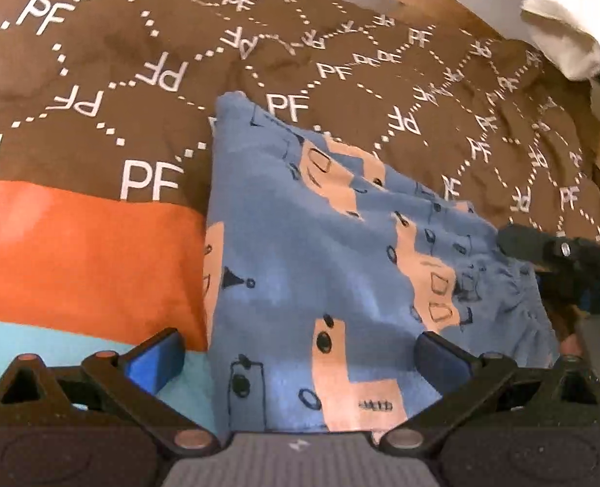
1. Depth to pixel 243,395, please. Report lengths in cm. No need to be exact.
11
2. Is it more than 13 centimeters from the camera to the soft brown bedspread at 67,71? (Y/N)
Y
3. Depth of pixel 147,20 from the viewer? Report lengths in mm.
198
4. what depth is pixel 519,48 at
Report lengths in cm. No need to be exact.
41
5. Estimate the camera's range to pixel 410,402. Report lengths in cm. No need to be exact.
13
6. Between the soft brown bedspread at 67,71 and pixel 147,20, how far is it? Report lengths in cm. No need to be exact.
7
